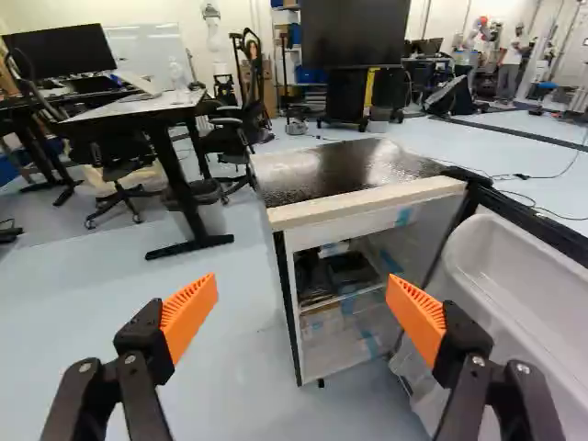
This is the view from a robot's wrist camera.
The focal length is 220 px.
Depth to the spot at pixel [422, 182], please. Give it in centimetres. 47.8 centimetres.
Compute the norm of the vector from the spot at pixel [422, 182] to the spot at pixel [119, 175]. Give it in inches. 80.8 inches.
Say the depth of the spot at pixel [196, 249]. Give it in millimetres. 1492 millimetres.
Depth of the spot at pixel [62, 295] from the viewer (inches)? 48.6 inches.
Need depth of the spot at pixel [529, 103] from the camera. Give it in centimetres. 502.8 centimetres.
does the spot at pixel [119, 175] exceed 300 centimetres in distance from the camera Nope.
